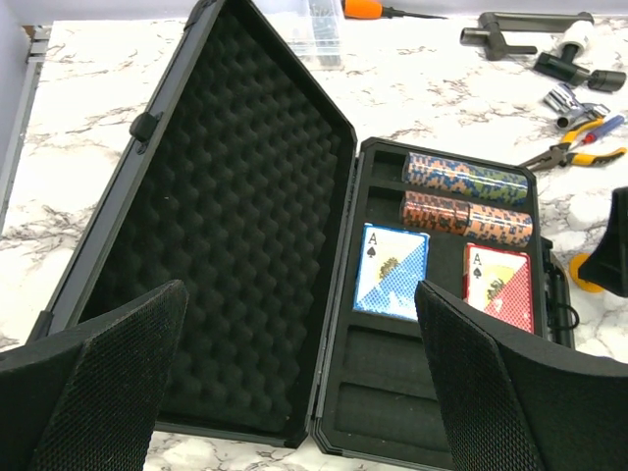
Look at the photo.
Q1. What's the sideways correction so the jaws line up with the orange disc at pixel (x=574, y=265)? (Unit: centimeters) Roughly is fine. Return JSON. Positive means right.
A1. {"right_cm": 32}

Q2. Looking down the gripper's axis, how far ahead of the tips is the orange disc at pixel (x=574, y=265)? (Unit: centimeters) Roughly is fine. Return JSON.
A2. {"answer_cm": 19}

